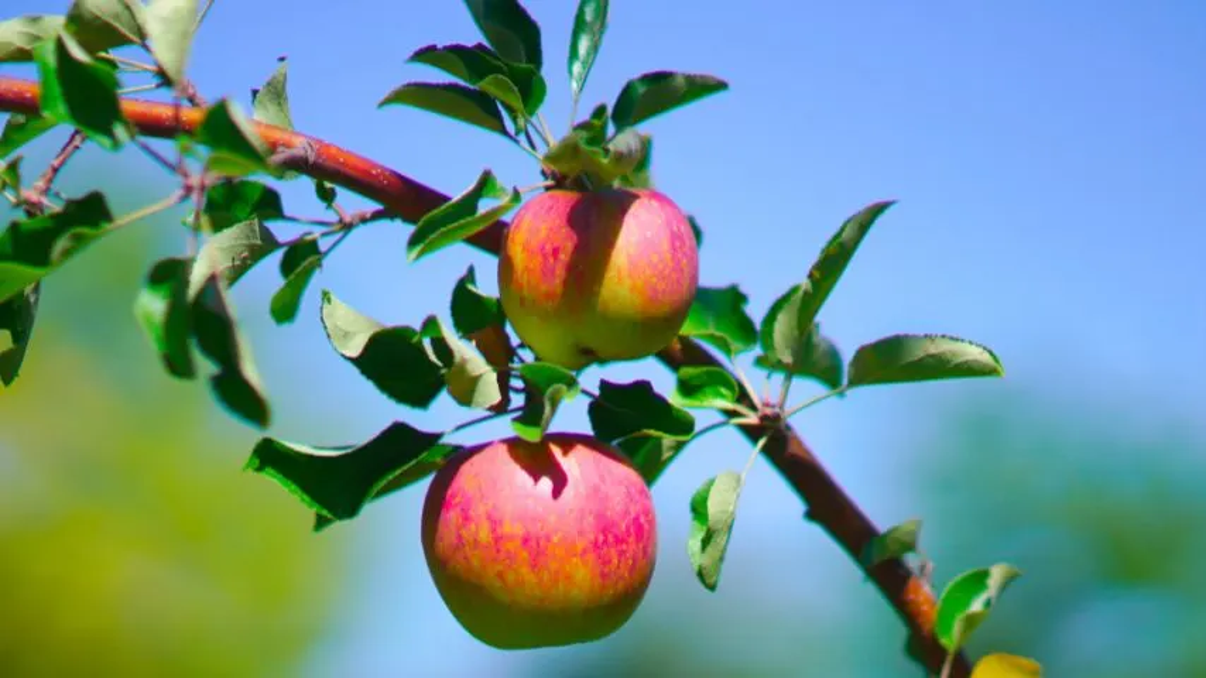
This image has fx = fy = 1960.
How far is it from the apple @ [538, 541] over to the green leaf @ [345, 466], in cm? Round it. About 7 cm.
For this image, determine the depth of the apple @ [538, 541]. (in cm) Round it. 63 cm from the camera.
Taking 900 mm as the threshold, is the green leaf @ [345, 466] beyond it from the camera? No
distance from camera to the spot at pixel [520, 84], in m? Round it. Around 0.66 m.
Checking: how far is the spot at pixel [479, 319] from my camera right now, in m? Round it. It's roughly 0.65 m from the lens.
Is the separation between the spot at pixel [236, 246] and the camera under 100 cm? Yes
